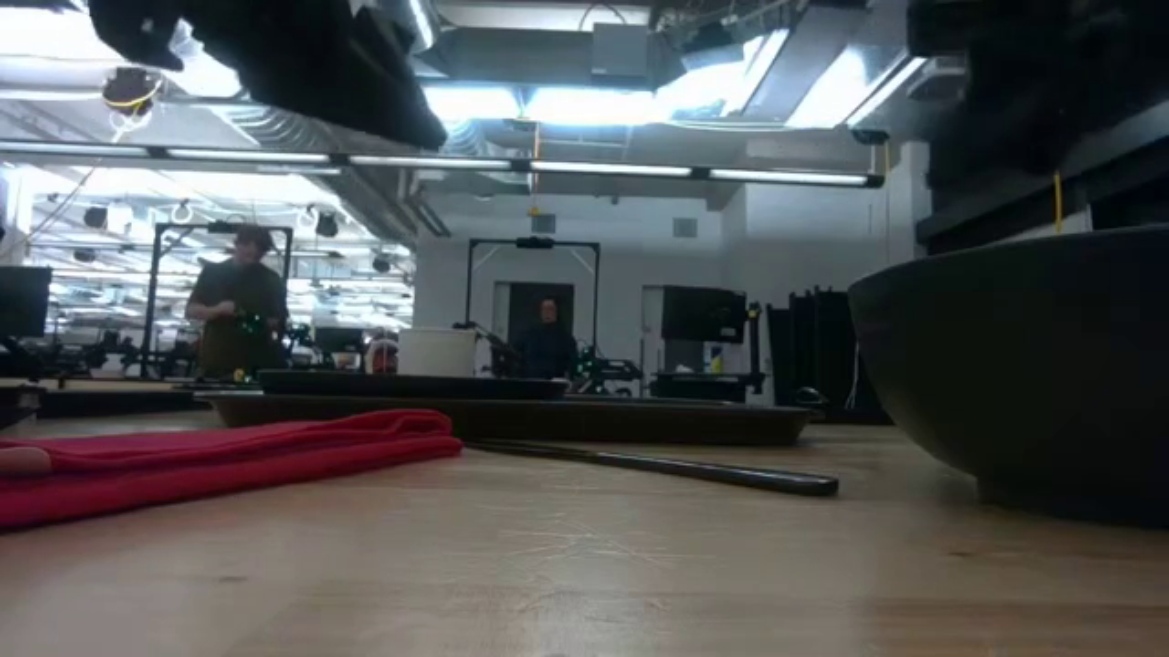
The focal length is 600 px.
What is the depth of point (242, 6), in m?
0.24
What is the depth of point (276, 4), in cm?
24.8
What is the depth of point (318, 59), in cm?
27.0
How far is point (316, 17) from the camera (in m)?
0.25
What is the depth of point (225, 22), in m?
0.24
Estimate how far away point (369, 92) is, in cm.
27.1
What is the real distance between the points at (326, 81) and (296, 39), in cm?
2.2
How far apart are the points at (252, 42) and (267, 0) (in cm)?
1.8
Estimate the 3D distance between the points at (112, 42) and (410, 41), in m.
0.19
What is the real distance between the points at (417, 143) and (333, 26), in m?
0.06
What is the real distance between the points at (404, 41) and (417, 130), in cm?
11.9
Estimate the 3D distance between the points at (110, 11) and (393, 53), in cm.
18.2
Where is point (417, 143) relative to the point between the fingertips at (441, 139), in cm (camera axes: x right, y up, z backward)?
-1.0, -0.3, 0.5
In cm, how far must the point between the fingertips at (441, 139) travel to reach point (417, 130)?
1.2
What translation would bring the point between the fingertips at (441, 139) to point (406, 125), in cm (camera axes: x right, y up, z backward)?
-1.4, 0.4, 0.8
